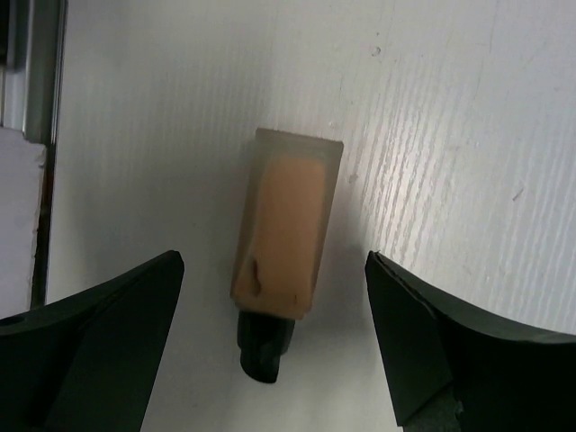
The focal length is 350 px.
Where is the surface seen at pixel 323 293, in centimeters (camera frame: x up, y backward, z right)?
(-3.3, -16.1, 1.6)

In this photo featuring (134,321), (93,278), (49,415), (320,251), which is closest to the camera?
(49,415)

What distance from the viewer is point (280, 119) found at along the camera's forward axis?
0.493 feet

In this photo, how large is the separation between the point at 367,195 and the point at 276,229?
5.0 cm

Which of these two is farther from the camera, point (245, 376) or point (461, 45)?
point (245, 376)

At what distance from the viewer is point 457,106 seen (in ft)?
0.483

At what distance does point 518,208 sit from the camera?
0.152 metres

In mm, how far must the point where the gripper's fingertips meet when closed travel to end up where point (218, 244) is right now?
28

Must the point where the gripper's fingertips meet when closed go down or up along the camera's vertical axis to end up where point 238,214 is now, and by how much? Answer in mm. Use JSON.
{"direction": "up", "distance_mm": 20}

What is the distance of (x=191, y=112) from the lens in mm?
151

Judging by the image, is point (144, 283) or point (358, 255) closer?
point (144, 283)

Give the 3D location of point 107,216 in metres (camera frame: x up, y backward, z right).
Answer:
(0.002, -0.159, -0.082)

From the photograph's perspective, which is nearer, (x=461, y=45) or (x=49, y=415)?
(x=49, y=415)

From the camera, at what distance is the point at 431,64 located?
14.5 cm

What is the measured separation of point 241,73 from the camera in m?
0.148

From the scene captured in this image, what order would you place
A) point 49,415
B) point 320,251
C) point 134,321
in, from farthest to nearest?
point 320,251, point 134,321, point 49,415

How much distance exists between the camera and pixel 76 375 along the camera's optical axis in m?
0.077

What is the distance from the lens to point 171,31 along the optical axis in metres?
0.147

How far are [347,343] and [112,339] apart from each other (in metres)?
0.106

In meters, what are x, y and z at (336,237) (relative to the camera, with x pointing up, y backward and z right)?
(-0.007, -0.157, 0.021)

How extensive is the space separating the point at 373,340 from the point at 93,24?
18.6 centimetres

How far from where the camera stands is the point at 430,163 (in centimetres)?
15.1

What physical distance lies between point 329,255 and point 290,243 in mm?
37

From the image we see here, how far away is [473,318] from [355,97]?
0.333 feet

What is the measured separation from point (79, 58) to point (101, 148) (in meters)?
0.038

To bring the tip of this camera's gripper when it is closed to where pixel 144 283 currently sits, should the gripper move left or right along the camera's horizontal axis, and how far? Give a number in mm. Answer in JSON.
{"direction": "left", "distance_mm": 40}

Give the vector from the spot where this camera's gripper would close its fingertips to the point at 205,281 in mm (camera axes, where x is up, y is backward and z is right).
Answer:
(-11, -12, -32)
